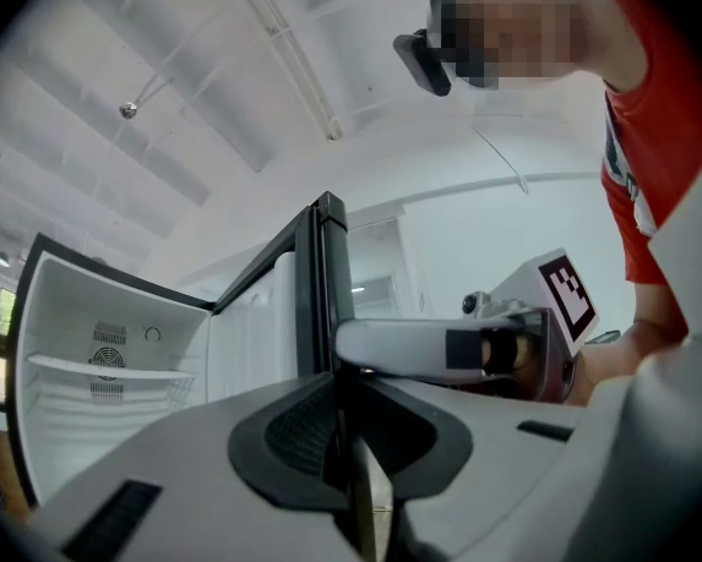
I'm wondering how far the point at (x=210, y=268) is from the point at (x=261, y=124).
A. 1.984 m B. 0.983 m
A
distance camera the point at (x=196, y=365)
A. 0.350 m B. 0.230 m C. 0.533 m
A
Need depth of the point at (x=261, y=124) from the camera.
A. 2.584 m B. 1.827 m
B
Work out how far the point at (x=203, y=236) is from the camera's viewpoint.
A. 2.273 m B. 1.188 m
A
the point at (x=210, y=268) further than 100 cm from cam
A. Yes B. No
A
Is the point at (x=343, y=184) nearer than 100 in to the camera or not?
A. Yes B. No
A
